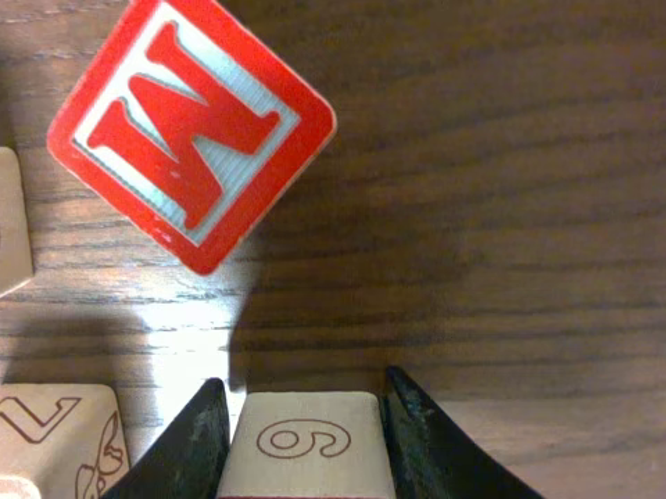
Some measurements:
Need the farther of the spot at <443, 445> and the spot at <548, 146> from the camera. the spot at <548, 146>
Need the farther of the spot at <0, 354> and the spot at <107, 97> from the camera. the spot at <0, 354>
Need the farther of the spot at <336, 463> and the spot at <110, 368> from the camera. the spot at <110, 368>
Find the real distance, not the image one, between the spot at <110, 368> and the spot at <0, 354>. 2.8 centimeters
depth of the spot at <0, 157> 8.6 centimeters
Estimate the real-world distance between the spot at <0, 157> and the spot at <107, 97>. 4.6 centimeters
